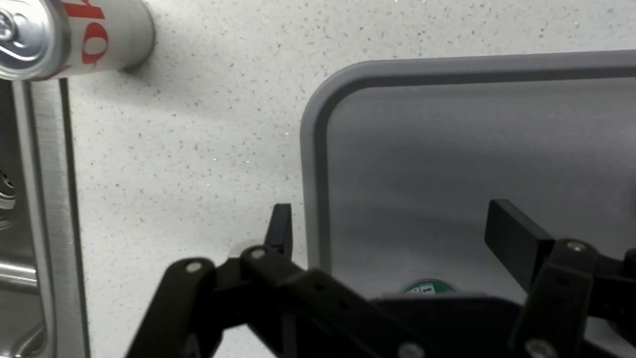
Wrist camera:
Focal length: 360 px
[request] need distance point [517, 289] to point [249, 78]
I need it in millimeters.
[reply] It's about 303mm.
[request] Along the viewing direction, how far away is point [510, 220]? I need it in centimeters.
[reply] About 14.1cm.
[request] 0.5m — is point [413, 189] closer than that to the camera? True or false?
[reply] true
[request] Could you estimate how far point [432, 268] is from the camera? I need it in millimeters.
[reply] Roughly 332mm.
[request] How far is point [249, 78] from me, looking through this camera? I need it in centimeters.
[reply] That's 28.4cm.
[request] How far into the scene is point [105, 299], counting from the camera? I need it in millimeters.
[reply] 368mm or so.
